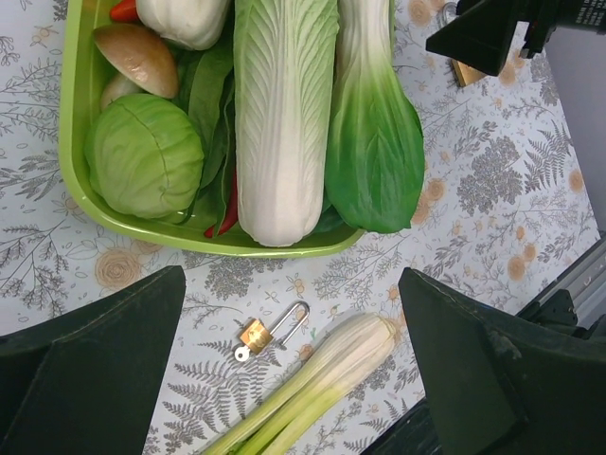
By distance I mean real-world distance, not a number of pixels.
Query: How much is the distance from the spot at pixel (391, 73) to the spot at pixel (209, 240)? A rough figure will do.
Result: 205 millimeters
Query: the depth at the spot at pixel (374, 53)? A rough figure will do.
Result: 303 millimeters
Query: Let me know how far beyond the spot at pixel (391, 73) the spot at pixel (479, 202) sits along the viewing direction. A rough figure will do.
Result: 237 millimeters
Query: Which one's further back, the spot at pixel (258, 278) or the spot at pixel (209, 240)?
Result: the spot at pixel (258, 278)
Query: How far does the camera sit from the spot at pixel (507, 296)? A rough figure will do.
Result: 568 millimeters
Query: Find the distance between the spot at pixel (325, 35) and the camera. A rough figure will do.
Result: 256 millimeters
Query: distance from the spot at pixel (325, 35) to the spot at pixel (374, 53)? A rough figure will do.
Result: 65 millimeters
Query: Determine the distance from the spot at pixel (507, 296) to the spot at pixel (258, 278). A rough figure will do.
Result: 407 millimeters
